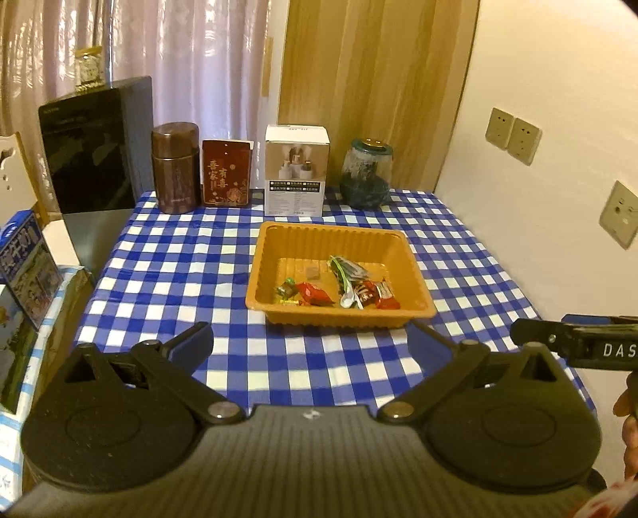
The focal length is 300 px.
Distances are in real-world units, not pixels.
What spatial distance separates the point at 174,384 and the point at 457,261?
2.179ft

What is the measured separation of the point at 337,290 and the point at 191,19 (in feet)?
4.740

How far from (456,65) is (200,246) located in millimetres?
801

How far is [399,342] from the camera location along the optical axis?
43.3 centimetres

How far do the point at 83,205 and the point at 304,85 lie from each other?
771mm

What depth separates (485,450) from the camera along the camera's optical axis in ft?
0.134

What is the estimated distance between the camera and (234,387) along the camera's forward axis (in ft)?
1.147

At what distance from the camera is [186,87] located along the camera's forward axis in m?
1.256

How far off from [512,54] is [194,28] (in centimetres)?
135.6

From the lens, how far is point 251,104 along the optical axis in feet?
4.437

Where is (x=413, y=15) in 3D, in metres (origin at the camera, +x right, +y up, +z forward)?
(0.255, 0.587, 0.530)

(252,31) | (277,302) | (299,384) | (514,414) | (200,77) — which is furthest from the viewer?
(200,77)

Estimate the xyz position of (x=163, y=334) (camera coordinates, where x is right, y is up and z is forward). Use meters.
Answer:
(-0.217, -0.121, 0.390)

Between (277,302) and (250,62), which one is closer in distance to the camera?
(277,302)

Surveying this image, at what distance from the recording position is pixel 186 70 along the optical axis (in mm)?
1197

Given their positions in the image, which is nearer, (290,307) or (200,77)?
(290,307)

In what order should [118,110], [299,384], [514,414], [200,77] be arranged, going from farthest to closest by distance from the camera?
[200,77] → [118,110] → [299,384] → [514,414]

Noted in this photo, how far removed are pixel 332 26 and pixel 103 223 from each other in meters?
0.882

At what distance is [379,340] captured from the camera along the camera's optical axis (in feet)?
1.427

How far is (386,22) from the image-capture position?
1.771ft

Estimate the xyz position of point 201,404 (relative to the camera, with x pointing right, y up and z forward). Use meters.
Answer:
(-0.026, -0.036, 0.061)

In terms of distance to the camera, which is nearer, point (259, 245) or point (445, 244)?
point (259, 245)

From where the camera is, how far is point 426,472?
0.040 m
